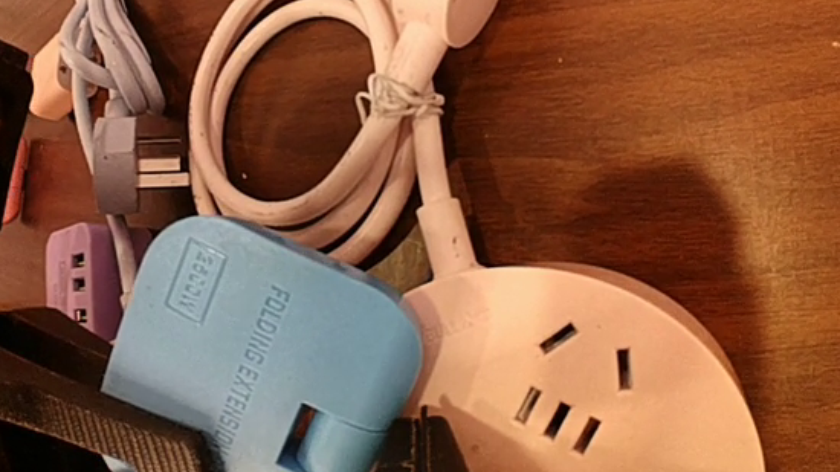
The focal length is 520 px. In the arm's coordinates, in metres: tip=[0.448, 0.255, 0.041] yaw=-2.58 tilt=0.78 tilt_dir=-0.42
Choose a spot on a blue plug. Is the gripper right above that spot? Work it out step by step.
Blue plug: at (258, 359)
Where the gripper would land: (483, 404)
Offset right in the image: about -0.018 m
Offset up in the image: about 0.018 m
Image right, in the arm's axes = (cos(yaw), sin(yaw)) = (cos(-2.58), sin(-2.58)) = (-0.846, -0.533)
Image up, in the arm's axes = (-sin(yaw), cos(yaw)) = (0.533, -0.846)
Move = offset right * image right + offset up * image up = -0.018 * (-0.846, -0.533) + 0.018 * (0.533, -0.846) = (0.025, -0.006) m
Target = tip + move = (0.448, 0.255) + (0.025, -0.006) = (0.473, 0.249) m
Length of the move = sqrt(0.025^2 + (-0.006)^2) = 0.026 m
Lined up (within 0.02 m)? 0.026 >= 0.02, so no
